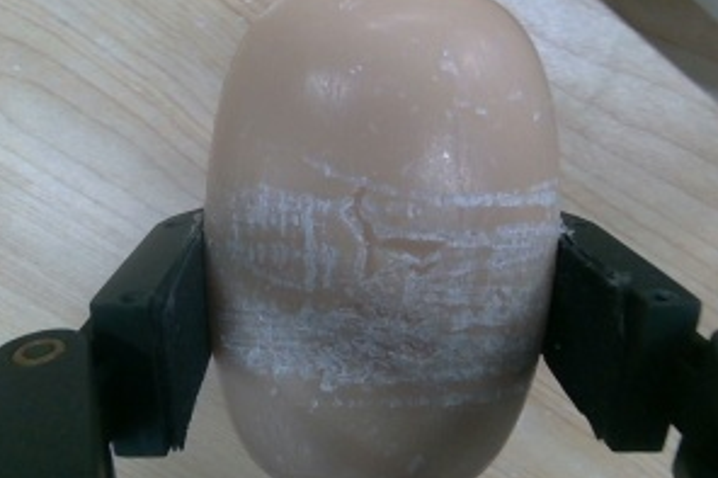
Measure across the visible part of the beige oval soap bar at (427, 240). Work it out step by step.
Actual size ~ 5.0 cm
Endpoints: (207, 240), (554, 240)
Size in the image = 554 - 207 = 347 px
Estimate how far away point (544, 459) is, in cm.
15.6
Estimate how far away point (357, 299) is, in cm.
6.9
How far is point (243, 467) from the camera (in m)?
0.158
